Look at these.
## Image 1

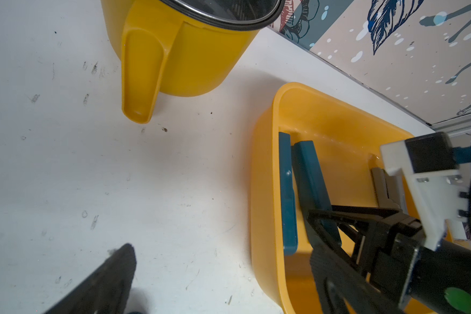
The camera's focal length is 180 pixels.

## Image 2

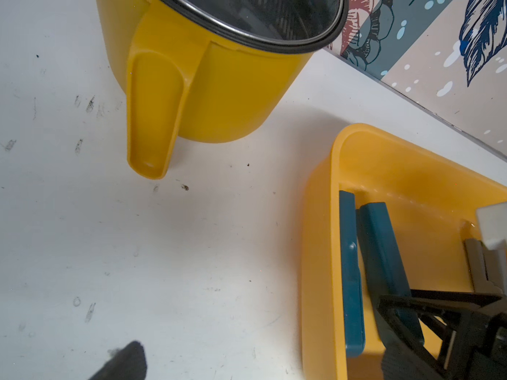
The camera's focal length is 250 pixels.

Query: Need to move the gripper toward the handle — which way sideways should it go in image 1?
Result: left
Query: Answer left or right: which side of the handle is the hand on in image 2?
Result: right
